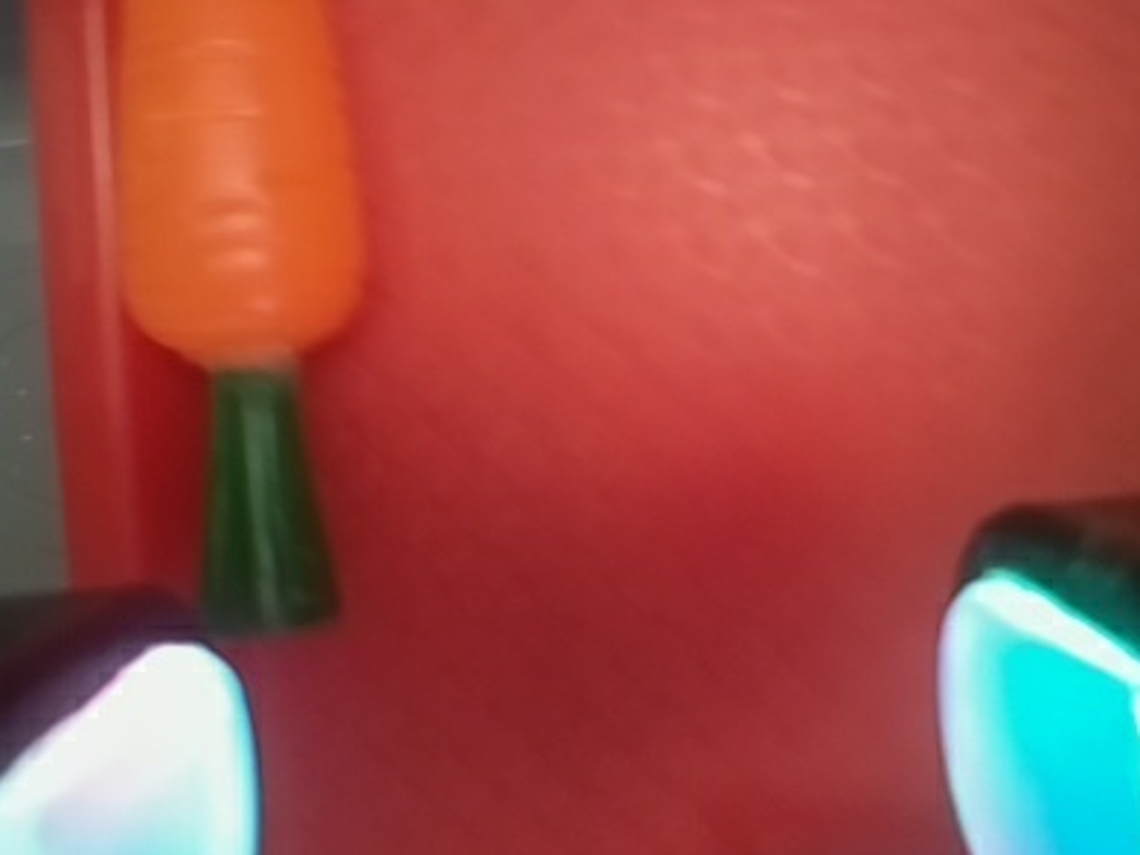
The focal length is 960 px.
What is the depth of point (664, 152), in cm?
13.2
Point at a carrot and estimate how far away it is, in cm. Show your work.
Pixel: (237, 100)
Edges: (117, 142), (346, 126)
Span in pixels = sqrt((346 - 117)^2 + (142 - 126)^2) = 230 px
Actual span ≈ 2.7 cm
Depth = focal length * actual span / span in pixels = 960 * 2.7 / 230 = 11.3 cm
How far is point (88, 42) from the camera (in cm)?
11.7
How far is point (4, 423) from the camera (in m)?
0.133
